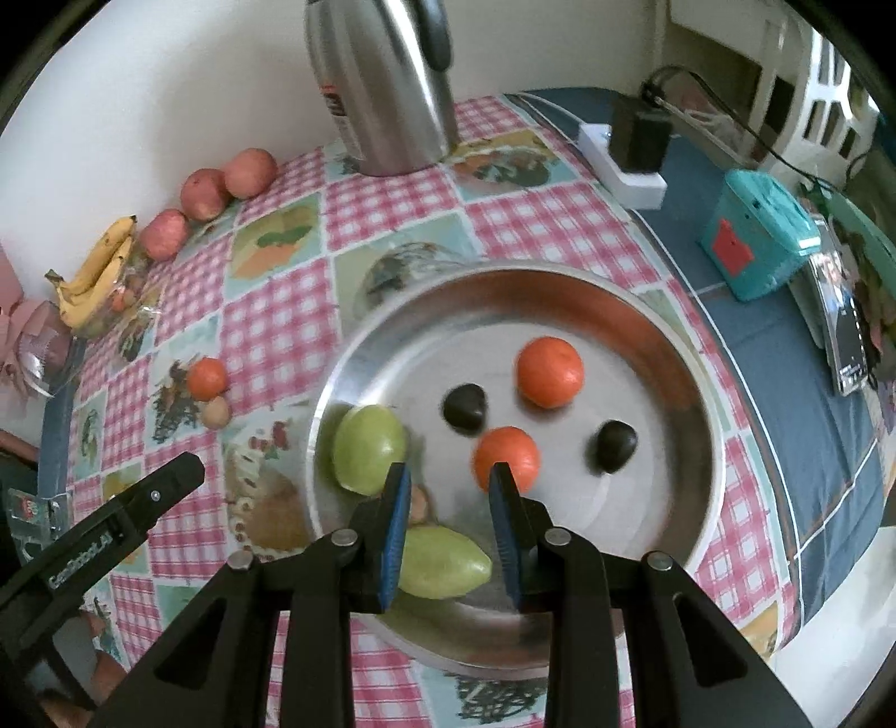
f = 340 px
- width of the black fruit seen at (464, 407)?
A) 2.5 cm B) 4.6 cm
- A
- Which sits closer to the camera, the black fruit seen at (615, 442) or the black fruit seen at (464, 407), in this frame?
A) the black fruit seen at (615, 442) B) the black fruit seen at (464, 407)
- A
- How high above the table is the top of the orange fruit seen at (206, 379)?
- 2.9 cm
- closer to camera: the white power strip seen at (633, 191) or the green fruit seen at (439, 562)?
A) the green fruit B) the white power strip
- A
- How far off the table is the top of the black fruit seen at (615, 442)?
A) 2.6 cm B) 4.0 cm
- A
